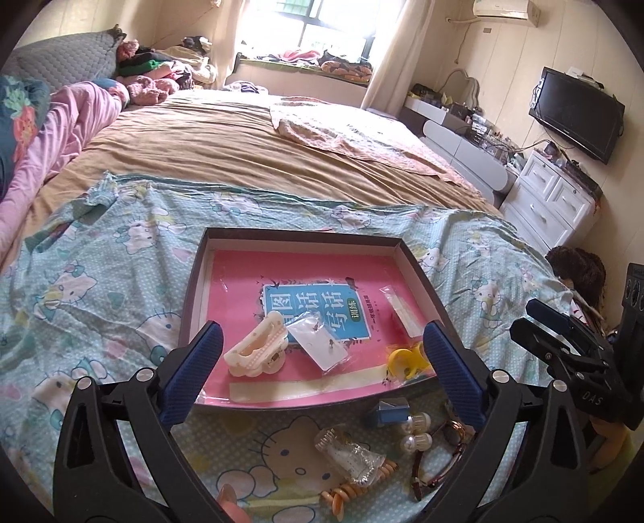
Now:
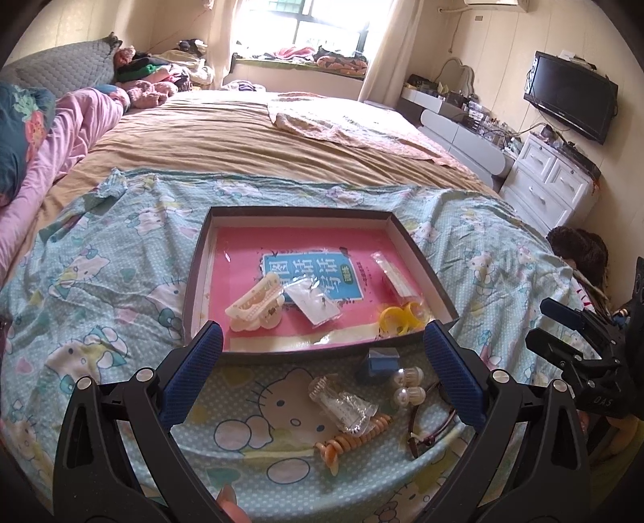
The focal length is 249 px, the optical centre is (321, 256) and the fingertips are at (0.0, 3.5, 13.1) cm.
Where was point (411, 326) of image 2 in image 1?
[419, 369]
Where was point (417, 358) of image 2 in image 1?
[425, 400]
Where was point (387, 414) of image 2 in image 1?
[393, 460]
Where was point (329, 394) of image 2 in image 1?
[336, 445]
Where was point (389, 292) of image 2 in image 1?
[398, 331]
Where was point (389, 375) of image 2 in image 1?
[397, 423]
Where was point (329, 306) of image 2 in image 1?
[337, 349]
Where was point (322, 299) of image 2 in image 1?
[329, 341]
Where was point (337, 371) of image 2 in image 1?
[344, 419]
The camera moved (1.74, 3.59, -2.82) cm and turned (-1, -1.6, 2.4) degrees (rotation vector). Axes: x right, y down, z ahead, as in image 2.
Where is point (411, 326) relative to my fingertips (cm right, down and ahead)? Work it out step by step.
Match in image 1: (419, 369)
Lens distortion: too large to triangulate
Depth: about 27.6 cm
Right of the camera: about 10.7 cm
Down from the camera: about 8.4 cm
Offset = (right, down, depth) - fingertips = (10.7, 8.4, 27.6) - (0.0, 3.5, 13.1) = (10.7, 4.9, 14.5) cm
Would the fingertips close on that exact spot? no
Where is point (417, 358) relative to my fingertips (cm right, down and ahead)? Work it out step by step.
Match in image 1: (425, 400)
Lens distortion: too large to triangulate
Depth: about 25.9 cm
Right of the camera: about 11.3 cm
Down from the camera: about 11.9 cm
Offset = (right, down, depth) - fingertips = (11.3, 11.9, 25.9) - (0.0, 3.5, 13.1) = (11.3, 8.4, 12.8) cm
Would the fingertips close on that exact spot? no
